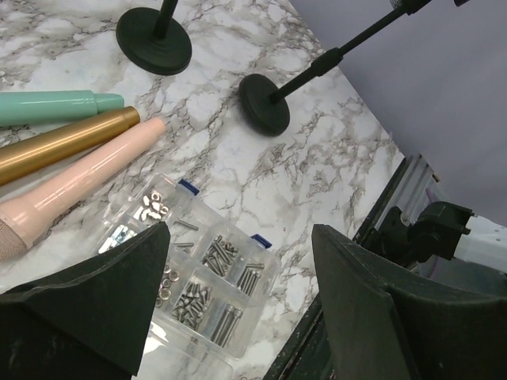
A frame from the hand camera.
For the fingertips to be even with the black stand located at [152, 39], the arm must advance 37.6 centimeters.
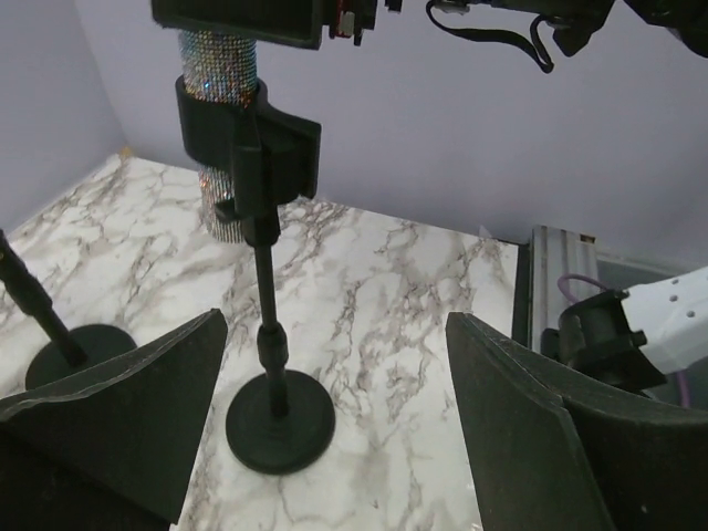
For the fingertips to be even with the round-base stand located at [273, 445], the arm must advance 5.6 centimeters.
